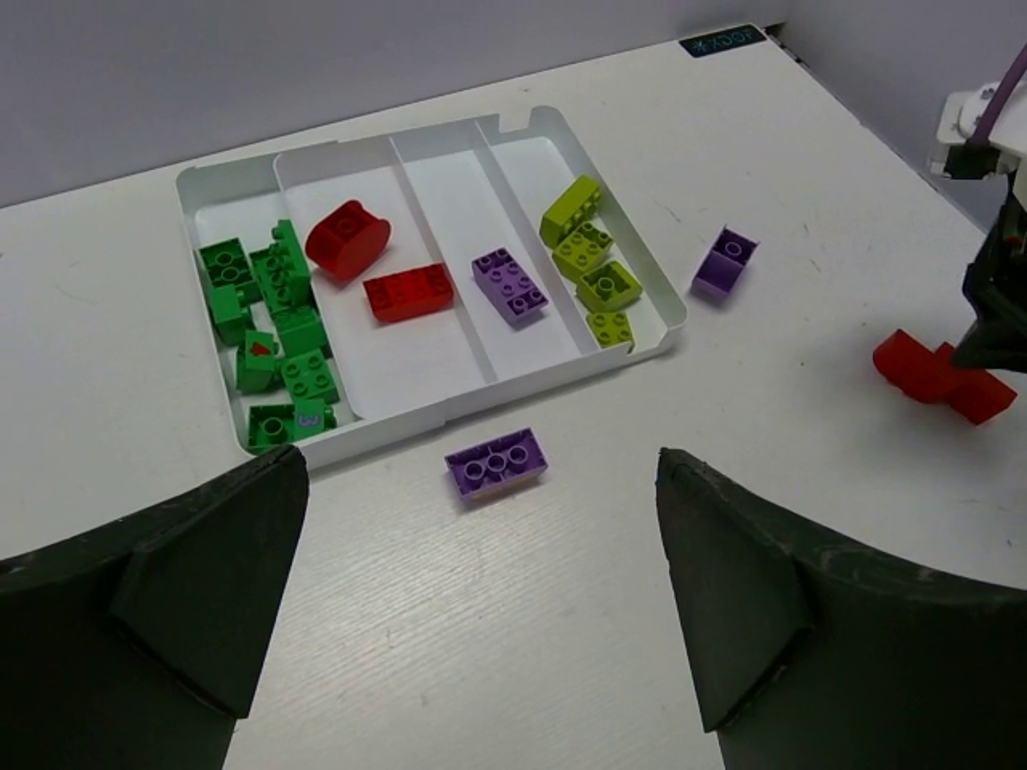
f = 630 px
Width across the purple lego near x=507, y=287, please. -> ~3.4 centimetres
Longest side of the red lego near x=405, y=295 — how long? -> ~6.2 centimetres
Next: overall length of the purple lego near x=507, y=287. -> ~6.2 centimetres
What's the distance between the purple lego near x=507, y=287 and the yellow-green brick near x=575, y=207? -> ~9.8 centimetres
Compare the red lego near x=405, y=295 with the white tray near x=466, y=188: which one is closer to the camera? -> the red lego
